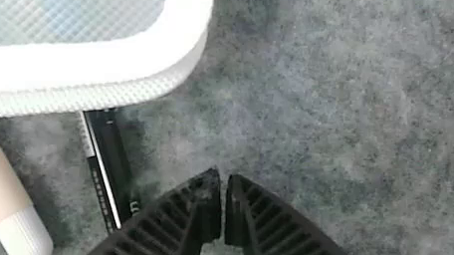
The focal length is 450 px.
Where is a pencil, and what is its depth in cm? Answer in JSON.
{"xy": [111, 167], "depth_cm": 13.0}
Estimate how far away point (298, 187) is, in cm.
13.8
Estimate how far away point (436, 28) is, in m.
0.145
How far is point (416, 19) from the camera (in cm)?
14.5
